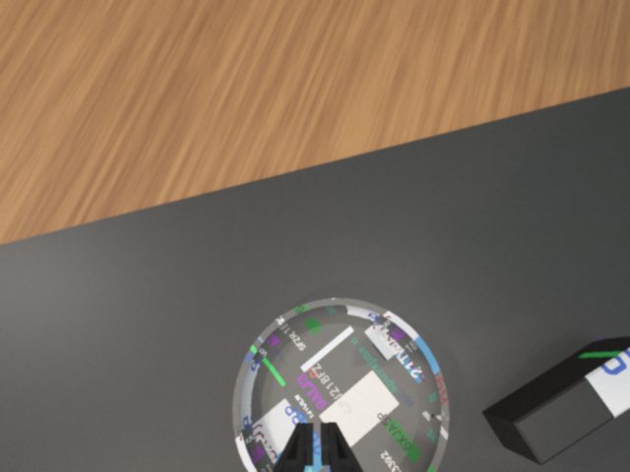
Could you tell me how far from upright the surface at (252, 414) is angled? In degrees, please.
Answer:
41 deg
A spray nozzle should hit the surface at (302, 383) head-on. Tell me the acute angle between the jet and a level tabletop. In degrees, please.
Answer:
90 deg
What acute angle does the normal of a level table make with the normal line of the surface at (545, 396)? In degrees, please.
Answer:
88 deg
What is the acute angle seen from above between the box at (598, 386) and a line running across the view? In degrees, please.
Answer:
29 deg
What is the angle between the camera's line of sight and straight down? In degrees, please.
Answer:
17 deg
